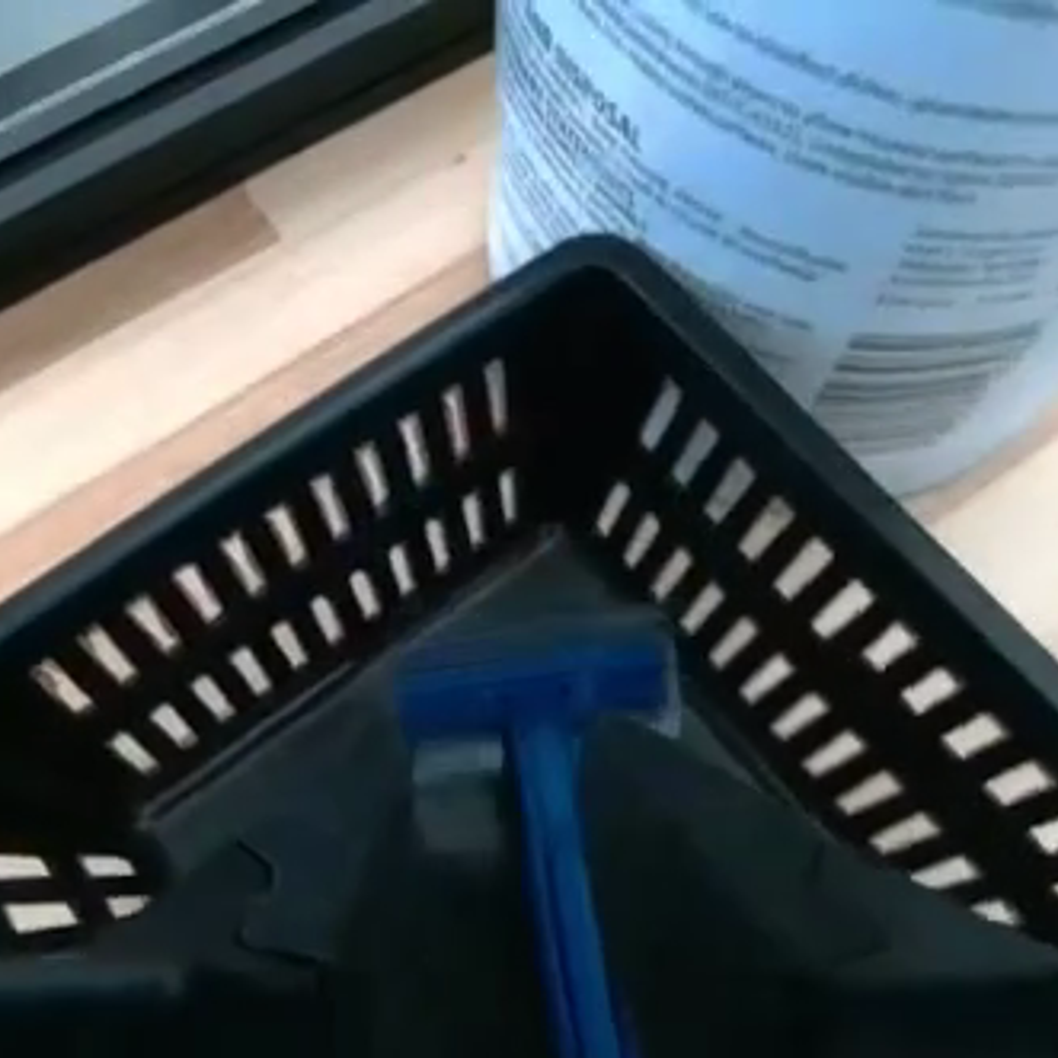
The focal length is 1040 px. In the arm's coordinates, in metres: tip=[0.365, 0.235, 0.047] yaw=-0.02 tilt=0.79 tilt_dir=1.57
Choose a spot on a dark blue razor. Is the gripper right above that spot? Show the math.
Dark blue razor: at (544, 835)
Where the gripper would land: (485, 847)
Offset right in the picture ≈ 0.007 m
Offset up in the picture ≈ 0.000 m
Picture right, in the arm's axes = (cos(yaw), sin(yaw)) = (cos(-0.02), sin(-0.02)) = (1.000, -0.020)
Picture up, in the arm's axes = (-sin(yaw), cos(yaw)) = (0.020, 1.000)
Move = offset right × picture right + offset up × picture up = 0.007 × (1.000, -0.020) + 0.000 × (0.020, 1.000) = (0.007, 0.000) m
Goal = tip + move = (0.365, 0.235) + (0.007, 0.000) = (0.372, 0.235) m
Distance to move = √(0.007² + 0.000²) = 0.007 m
Lined up (within 0.02 m)? 0.007 < 0.02, so yes
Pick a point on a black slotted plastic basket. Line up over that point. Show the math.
Black slotted plastic basket: at (334, 669)
Where the gripper would land: (485, 847)
Offset right in the picture ≈ -0.023 m
Offset up in the picture ≈ 0.028 m
Picture right, in the arm's axes = (cos(yaw), sin(yaw)) = (cos(-0.02), sin(-0.02)) = (1.000, -0.020)
Picture up, in the arm's axes = (-sin(yaw), cos(yaw)) = (0.020, 1.000)
Move = offset right × picture right + offset up × picture up = -0.023 × (1.000, -0.020) + 0.028 × (0.020, 1.000) = (-0.022, 0.028) m
Goal = tip + move = (0.365, 0.235) + (-0.022, 0.028) = (0.343, 0.263) m
Distance to move = √((-0.022)² + 0.028²) = 0.036 m
Already lined up (within 0.02 m)? 0.036 ≥ 0.02, so no
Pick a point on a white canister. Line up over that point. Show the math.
White canister: at (912, 161)
Where the gripper would land: (485, 847)
Offset right in the picture ≈ 0.040 m
Offset up in the picture ≈ 0.052 m
Picture right, in the arm's axes = (cos(yaw), sin(yaw)) = (cos(-0.02), sin(-0.02)) = (1.000, -0.020)
Picture up, in the arm's axes = (-sin(yaw), cos(yaw)) = (0.020, 1.000)
Move = offset right × picture right + offset up × picture up = 0.040 × (1.000, -0.020) + 0.052 × (0.020, 1.000) = (0.041, 0.051) m
Goal = tip + move = (0.365, 0.235) + (0.041, 0.051) = (0.406, 0.286) m
Distance to move = √(0.041² + 0.051²) = 0.065 m
Already lined up (within 0.02 m)? 0.065 ≥ 0.02, so no
